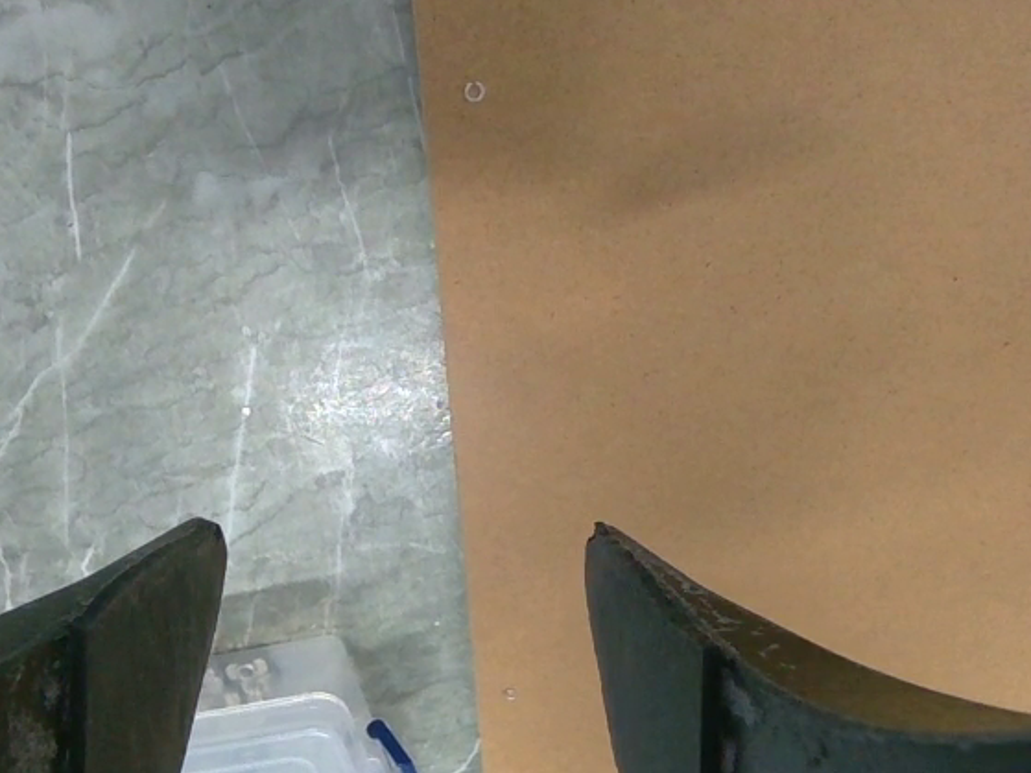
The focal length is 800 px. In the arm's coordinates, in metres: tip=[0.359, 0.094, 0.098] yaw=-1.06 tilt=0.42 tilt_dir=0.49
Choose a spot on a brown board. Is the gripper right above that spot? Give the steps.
Brown board: at (829, 216)
Where the gripper would land: (411, 364)
Gap right in the picture ≈ 0.110 m
Gap up in the picture ≈ 0.043 m
Picture right, in the arm's axes = (cos(yaw), sin(yaw)) = (cos(-1.06), sin(-1.06)) = (0.489, -0.872)
Picture up, in the arm's axes = (-sin(yaw), cos(yaw)) = (0.872, 0.489)
Move = gap right × picture right + gap up × picture up = 0.110 × (0.489, -0.872) + 0.043 × (0.872, 0.489) = (0.091, -0.075) m
Goal = tip + move = (0.359, 0.094) + (0.091, -0.075) = (0.450, 0.019) m
Distance to move = √(0.091² + (-0.075)²) = 0.118 m
Lined up (within 0.02 m)? 0.118 ≥ 0.02, so no
